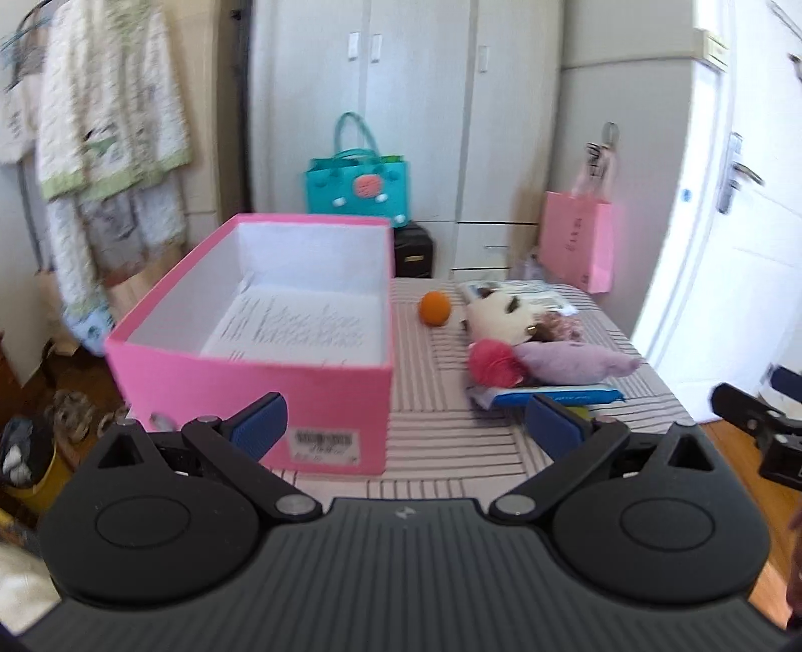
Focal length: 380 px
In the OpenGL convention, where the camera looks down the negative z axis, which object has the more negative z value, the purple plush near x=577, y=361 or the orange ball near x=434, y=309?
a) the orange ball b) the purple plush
a
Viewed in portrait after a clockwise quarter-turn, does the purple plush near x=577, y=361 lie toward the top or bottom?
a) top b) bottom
b
